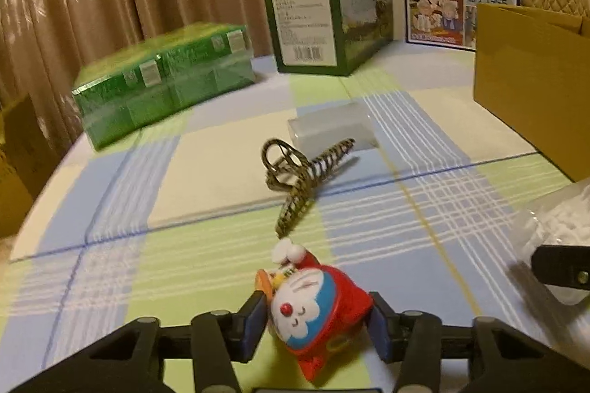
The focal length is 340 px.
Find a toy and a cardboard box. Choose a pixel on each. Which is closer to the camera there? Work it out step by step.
Toy: at (317, 307), depth ≈ 12.7 cm
Cardboard box: at (329, 1), depth ≈ 38.4 cm
Depths: 12.7 < 38.4
Closer: toy
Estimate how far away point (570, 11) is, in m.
0.529
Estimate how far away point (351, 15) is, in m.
0.421
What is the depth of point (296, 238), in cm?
23.2
